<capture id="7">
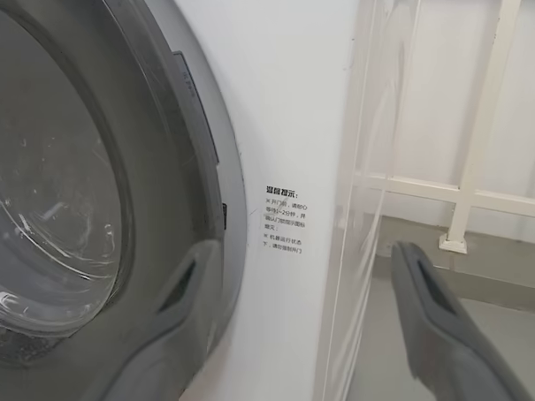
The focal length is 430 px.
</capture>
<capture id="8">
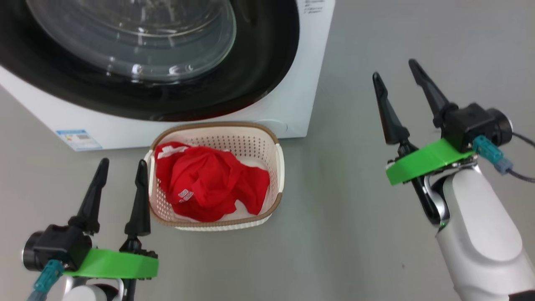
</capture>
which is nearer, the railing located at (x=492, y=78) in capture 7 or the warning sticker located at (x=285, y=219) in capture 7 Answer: the warning sticker
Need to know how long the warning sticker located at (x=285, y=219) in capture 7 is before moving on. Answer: about 0.047 metres
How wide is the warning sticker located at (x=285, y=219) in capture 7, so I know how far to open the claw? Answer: about 0.032 metres
